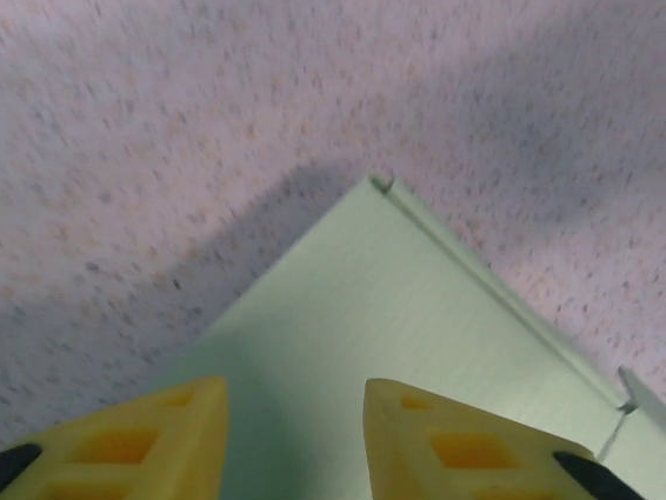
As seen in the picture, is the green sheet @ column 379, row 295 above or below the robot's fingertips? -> Above
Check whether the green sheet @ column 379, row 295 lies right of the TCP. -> Yes
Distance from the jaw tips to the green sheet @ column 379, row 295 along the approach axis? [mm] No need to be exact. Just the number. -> 42
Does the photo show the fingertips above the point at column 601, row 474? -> Yes
